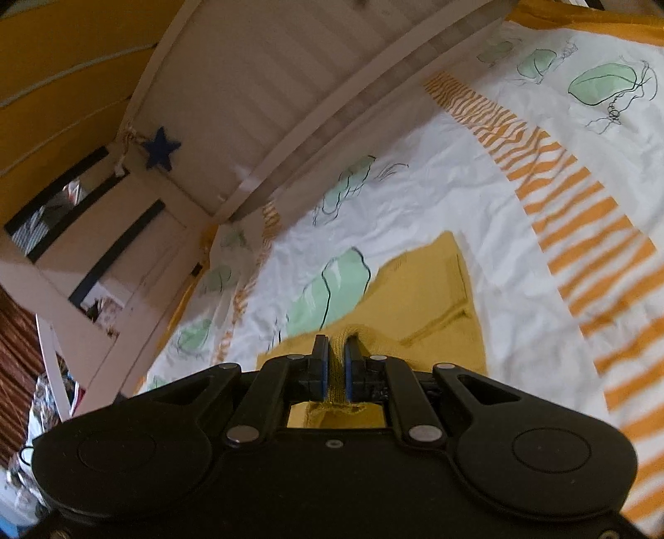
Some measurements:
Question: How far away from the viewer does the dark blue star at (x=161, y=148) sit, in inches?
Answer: approximately 48.6 inches

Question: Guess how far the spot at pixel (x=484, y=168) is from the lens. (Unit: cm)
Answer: approximately 38.8 centimetres

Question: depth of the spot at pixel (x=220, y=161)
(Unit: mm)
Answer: approximately 1282 millimetres

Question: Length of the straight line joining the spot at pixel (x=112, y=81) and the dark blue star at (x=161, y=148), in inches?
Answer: approximately 18.2 inches

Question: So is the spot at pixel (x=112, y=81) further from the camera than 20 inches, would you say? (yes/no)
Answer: yes

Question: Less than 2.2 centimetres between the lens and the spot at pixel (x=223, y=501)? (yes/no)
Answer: no

